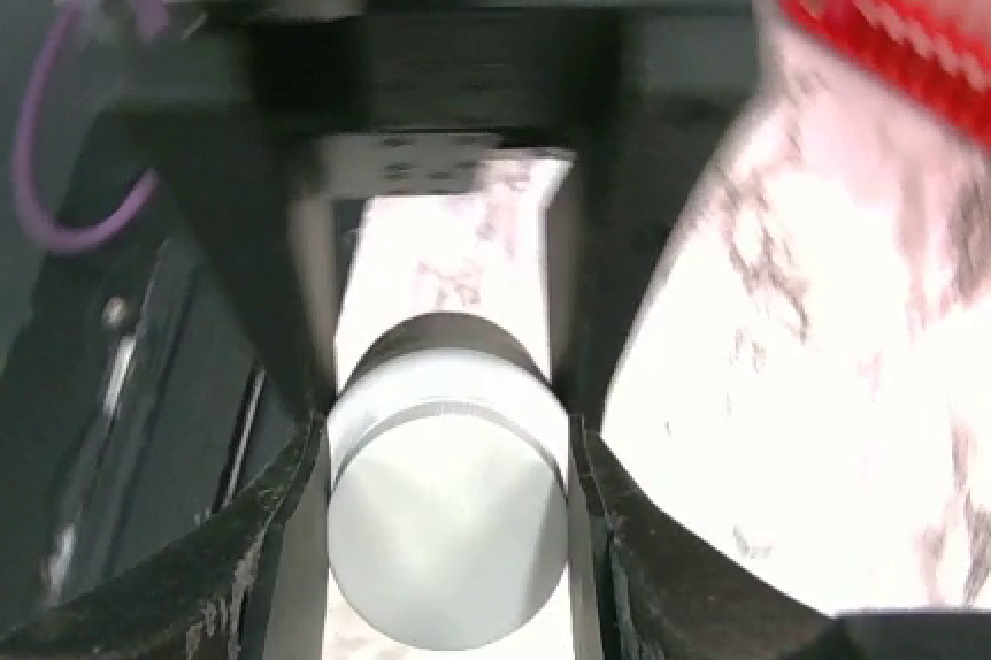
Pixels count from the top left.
Question: How far left/right must the TCP travel to sit in line with the white cap? I need it in mm.
Answer: 1 to the left

